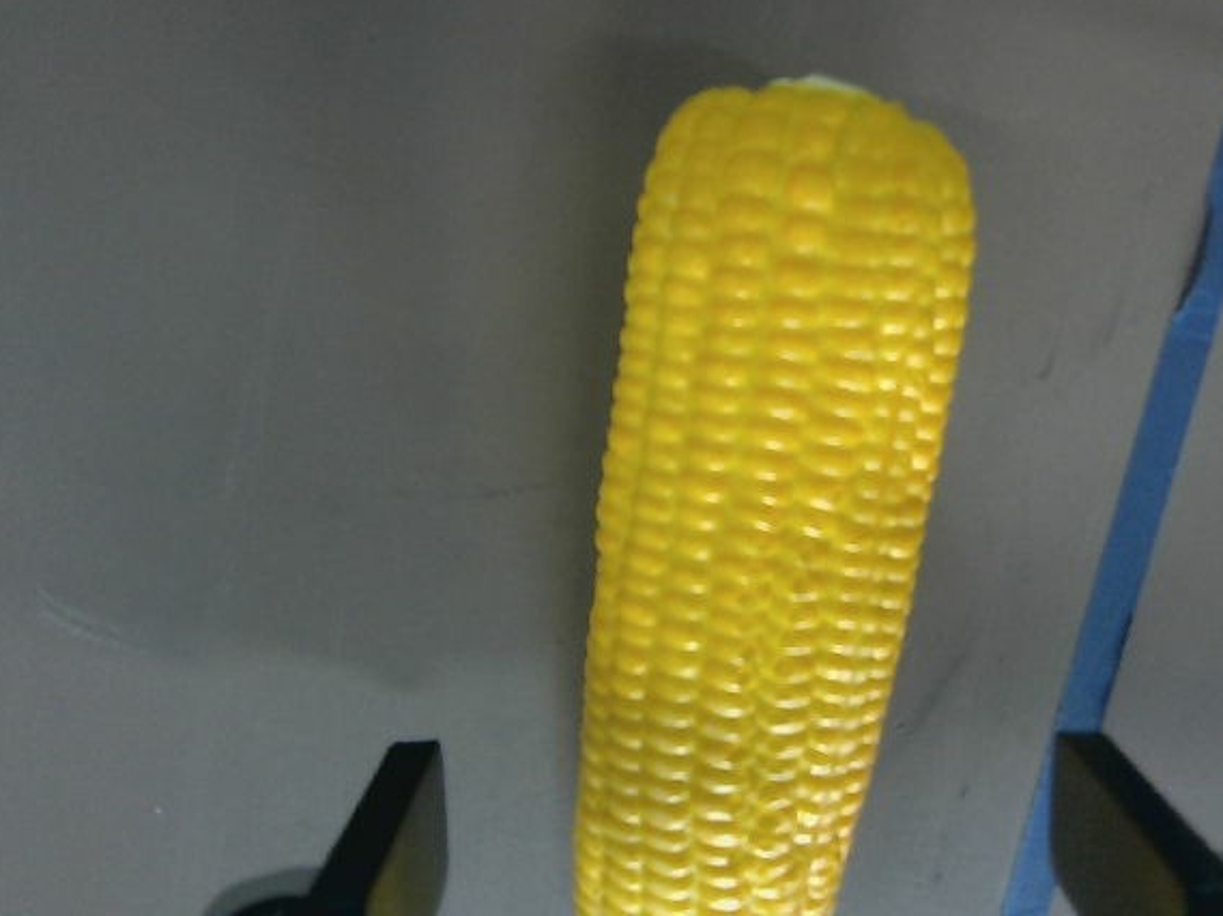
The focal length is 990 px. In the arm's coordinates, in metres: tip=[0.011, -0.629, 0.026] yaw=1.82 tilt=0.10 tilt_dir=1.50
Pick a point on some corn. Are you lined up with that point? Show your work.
Corn: at (800, 269)
Spot straight below the gripper: (738, 760)
Error right in the picture ≈ 0.005 m
Error up in the picture ≈ 0.078 m
Picture right, in the arm's axes = (cos(yaw), sin(yaw)) = (cos(1.82), sin(1.82)) = (-0.247, 0.969)
Picture up, in the arm's axes = (-sin(yaw), cos(yaw)) = (-0.969, -0.247)
Move = error right × picture right + error up × picture up = 0.005 × (-0.247, 0.969) + 0.078 × (-0.969, -0.247) = (-0.077, -0.014) m
Goal = tip + move = (0.011, -0.629) + (-0.077, -0.014) = (-0.066, -0.643) m
Length of the move = √((-0.077)² + (-0.014)²) = 0.078 m
Lined up (within 0.02 m)? 0.078 ≥ 0.02, so no
